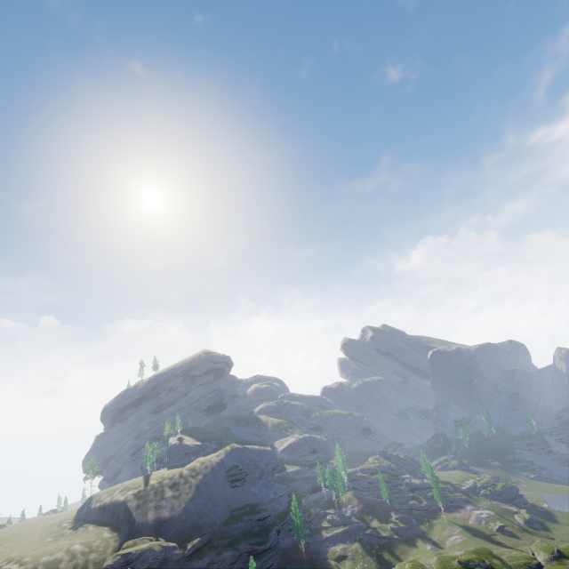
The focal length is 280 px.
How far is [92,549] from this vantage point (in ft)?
229

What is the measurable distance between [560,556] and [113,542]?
3686 inches

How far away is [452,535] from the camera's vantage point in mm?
78375

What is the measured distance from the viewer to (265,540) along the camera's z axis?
7856 centimetres

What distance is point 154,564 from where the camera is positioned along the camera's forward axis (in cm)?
6594

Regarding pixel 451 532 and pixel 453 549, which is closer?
pixel 453 549

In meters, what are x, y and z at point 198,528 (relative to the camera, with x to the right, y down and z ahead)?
(-24.01, 68.30, 79.62)

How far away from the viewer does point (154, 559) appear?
217ft

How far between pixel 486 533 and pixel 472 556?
52.1 metres

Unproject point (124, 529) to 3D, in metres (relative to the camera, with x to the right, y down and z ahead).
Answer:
(-43.19, 65.92, 76.56)

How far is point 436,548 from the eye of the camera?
75.3m

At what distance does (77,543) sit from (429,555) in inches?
3511

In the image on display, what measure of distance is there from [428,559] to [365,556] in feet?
54.0

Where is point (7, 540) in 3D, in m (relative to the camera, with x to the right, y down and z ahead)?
(-75.62, 70.04, 77.69)

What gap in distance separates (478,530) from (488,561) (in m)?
51.6

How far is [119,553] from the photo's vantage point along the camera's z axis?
66.5 m

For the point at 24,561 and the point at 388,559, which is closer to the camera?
the point at 24,561

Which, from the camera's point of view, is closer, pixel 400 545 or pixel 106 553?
pixel 106 553

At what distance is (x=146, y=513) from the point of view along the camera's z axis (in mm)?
79812

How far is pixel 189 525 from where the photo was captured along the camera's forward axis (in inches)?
3118

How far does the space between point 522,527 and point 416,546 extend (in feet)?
100
